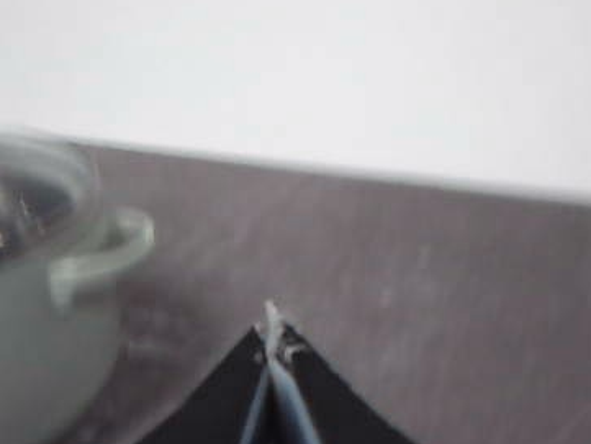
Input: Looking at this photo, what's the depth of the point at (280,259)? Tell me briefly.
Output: 24.9 inches or so.
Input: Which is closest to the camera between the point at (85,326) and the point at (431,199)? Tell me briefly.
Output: The point at (85,326) is in front.
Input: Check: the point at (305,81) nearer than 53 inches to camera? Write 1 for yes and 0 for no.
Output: 1
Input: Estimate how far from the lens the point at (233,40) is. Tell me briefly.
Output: The point at (233,40) sits about 32.1 inches away.
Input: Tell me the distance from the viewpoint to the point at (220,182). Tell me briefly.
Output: About 31.3 inches from the camera.
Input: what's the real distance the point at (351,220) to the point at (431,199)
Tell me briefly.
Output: About 4.0 inches apart.
